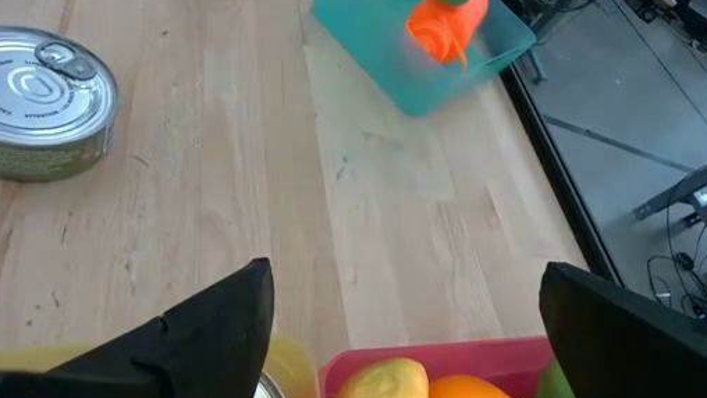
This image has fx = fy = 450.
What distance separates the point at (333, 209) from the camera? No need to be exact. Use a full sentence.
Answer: The point at (333, 209) has a depth from the camera of 34 cm.
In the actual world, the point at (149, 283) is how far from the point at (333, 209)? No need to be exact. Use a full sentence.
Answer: The real-world distance between the point at (149, 283) and the point at (333, 209) is approximately 14 cm.
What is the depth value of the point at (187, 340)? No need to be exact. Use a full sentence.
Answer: The picture puts the point at (187, 340) at a depth of 7 cm.
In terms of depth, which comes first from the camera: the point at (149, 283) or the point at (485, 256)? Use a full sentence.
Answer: When the point at (149, 283) and the point at (485, 256) are compared by distance to the camera, the closer is the point at (149, 283).
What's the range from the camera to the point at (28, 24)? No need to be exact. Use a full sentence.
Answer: From the look of it, the point at (28, 24) is 30 cm from the camera.
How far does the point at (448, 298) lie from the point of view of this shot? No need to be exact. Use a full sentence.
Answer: Measured from the camera, the point at (448, 298) is 35 cm away.
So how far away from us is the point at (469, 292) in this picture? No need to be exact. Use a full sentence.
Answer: Along the camera's viewing axis, the point at (469, 292) is 36 cm out.
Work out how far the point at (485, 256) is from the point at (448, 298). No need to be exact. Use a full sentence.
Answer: The actual distance between the point at (485, 256) and the point at (448, 298) is close to 7 cm.
